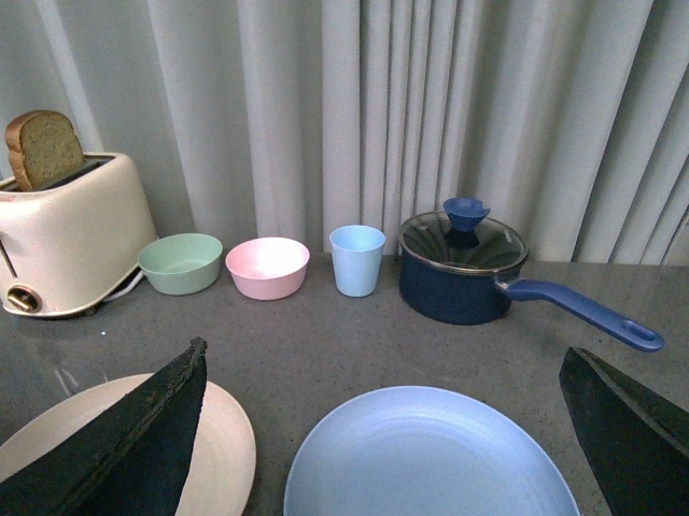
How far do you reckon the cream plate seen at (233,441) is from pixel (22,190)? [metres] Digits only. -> 0.424
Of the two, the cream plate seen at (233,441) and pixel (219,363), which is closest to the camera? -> cream plate seen at (233,441)
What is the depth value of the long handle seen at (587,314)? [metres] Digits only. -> 0.428
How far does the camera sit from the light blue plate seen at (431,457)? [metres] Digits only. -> 0.377
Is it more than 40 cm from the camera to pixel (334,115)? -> yes
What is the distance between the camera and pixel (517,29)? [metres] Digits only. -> 0.537
